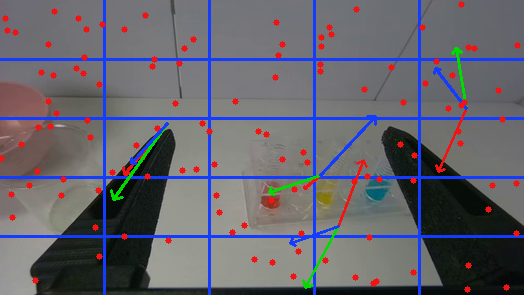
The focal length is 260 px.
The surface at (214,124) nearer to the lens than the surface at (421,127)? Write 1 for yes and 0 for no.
1
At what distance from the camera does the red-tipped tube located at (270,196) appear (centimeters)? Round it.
33 cm
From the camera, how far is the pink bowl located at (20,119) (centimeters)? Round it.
36 cm
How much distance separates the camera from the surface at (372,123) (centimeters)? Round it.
52 cm
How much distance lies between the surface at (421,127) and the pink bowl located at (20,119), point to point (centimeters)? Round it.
68 cm
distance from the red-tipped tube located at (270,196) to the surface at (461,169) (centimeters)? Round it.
37 cm
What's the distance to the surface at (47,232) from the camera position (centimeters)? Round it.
30 cm
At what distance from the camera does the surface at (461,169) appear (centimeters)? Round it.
47 cm
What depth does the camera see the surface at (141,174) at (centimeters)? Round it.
9 cm
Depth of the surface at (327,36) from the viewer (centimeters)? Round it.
44 cm
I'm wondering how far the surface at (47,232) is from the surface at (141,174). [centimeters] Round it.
31 cm
